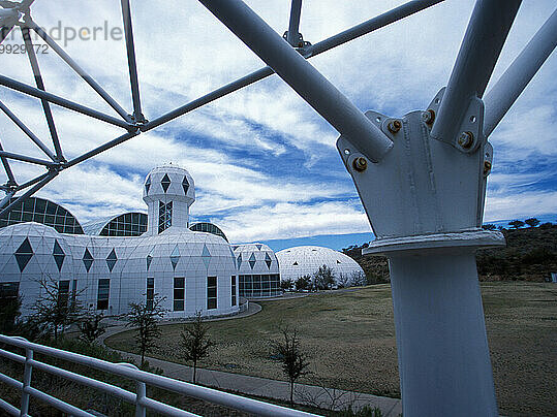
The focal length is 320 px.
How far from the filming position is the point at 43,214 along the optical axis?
26.9 meters

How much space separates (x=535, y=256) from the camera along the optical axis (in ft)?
122

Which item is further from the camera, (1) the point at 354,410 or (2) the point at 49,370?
(1) the point at 354,410

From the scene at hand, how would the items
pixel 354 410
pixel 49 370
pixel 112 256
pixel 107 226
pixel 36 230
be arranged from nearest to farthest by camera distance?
1. pixel 49 370
2. pixel 354 410
3. pixel 36 230
4. pixel 112 256
5. pixel 107 226

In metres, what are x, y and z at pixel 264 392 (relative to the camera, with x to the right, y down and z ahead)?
(-0.33, 4.29, 7.53)

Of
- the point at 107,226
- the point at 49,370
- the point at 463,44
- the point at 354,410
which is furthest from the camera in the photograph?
the point at 107,226

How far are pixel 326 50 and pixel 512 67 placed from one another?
197 centimetres

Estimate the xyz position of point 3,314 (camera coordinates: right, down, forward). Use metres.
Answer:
(-8.13, 3.14, 9.69)

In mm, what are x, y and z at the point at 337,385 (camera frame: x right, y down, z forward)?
(1462, 4390, 8006)

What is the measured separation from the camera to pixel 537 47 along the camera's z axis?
1.91 meters

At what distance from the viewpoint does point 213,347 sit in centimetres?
1290

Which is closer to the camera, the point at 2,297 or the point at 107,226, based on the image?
the point at 2,297

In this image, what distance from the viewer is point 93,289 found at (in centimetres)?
2262

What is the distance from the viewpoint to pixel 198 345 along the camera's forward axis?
356 inches

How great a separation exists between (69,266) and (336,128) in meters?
24.0

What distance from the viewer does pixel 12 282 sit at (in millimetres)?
17840

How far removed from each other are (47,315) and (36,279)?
9.80m

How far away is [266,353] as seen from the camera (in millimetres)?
11708

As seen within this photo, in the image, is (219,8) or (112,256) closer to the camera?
(219,8)

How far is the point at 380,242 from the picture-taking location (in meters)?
1.59

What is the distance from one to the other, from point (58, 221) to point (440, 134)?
32594 millimetres

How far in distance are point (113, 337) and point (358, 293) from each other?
72.1ft

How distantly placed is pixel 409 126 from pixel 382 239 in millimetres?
598
